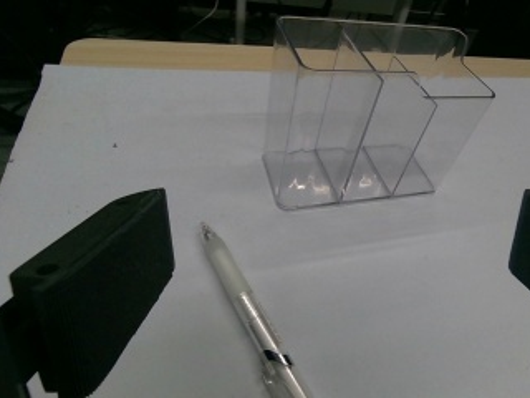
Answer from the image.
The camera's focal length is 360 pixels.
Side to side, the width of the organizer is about 5.3 inches.
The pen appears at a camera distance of 6.6 inches.
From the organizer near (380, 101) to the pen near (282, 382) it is 5.9 inches.
